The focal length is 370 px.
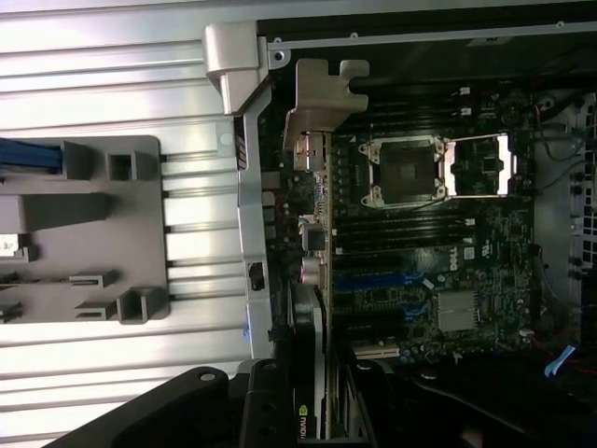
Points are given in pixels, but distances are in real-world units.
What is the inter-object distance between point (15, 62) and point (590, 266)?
677mm

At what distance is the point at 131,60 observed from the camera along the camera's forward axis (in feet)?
1.298

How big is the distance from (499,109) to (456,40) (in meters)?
0.175

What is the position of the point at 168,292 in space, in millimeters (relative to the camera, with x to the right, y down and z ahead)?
(-150, 74, 426)

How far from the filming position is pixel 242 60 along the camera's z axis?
0.237 meters

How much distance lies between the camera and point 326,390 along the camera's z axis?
0.137 meters

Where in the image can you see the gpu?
(324,243)

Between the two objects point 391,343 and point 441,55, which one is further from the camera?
point 391,343

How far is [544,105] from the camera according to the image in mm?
410

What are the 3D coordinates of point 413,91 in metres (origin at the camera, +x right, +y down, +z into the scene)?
(0.123, -0.144, 0.386)

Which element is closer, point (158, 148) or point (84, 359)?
point (158, 148)

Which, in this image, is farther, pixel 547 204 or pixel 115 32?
pixel 547 204

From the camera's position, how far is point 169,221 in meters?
0.417

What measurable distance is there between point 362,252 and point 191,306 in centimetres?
20.7

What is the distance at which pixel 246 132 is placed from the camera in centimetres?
25.8

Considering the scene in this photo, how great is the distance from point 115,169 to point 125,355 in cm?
22.0

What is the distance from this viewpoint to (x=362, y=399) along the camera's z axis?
9.0 cm

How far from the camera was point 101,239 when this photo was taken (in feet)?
1.349
